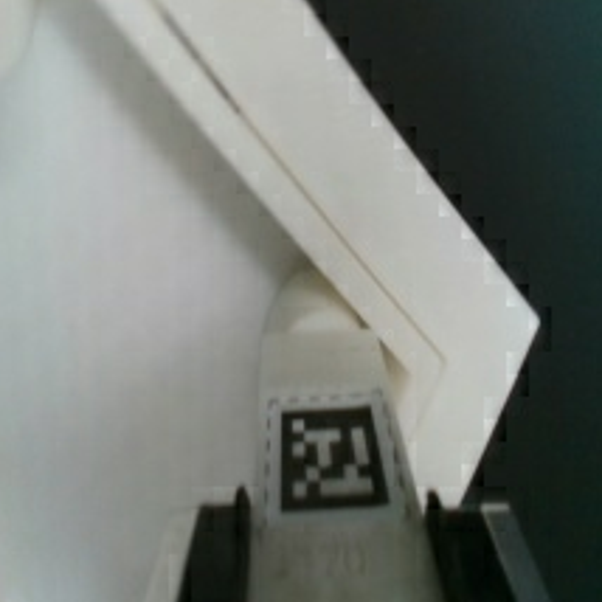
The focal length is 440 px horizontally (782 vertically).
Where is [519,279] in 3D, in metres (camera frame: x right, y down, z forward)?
(0.076, -0.004, 0.154)

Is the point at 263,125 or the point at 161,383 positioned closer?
the point at 263,125

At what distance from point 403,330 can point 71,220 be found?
0.102 meters

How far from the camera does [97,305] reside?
143 mm

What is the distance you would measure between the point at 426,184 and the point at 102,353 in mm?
105

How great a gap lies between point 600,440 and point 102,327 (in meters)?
0.181

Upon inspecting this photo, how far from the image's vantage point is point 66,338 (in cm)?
14.5

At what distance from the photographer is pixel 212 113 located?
0.110 m

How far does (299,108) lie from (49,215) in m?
0.082

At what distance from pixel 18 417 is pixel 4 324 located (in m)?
0.018

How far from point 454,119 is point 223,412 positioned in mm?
93

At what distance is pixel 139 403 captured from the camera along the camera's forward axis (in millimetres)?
149

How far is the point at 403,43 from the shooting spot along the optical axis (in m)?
0.138

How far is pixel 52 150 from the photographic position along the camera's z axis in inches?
5.30

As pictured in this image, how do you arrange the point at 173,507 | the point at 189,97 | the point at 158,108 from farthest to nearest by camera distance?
the point at 173,507, the point at 158,108, the point at 189,97

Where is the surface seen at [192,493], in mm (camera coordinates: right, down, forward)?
(-38, 38, 156)

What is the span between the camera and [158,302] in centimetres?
14.4

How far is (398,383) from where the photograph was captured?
12.6cm

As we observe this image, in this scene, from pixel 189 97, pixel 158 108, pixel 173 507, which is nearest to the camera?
pixel 189 97

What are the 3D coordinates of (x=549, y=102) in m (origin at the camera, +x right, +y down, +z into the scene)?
(0.081, -0.036, 0.144)

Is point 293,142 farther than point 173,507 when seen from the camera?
No

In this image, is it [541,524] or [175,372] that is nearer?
[175,372]

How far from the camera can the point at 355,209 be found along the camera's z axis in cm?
11.7
